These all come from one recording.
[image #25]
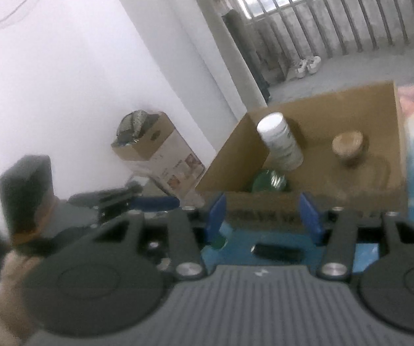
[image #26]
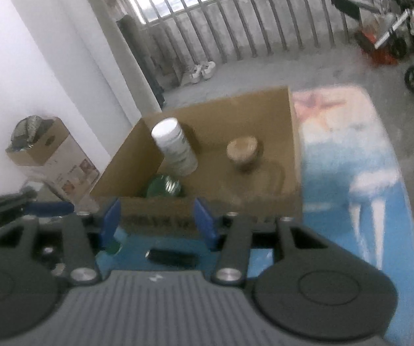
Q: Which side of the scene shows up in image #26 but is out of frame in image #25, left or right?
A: right
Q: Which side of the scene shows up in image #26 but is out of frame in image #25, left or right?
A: right
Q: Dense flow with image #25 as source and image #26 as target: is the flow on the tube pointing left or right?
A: left
